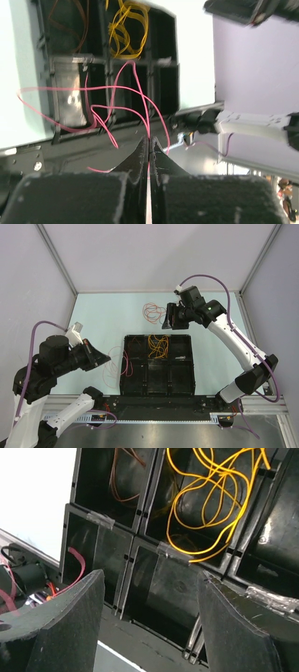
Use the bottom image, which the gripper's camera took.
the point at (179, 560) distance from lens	338 mm
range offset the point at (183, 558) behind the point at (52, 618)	249 mm
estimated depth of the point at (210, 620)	121 mm
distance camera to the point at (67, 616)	91 mm
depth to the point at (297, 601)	289 mm
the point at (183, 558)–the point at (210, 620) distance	216 mm
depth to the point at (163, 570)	450 mm
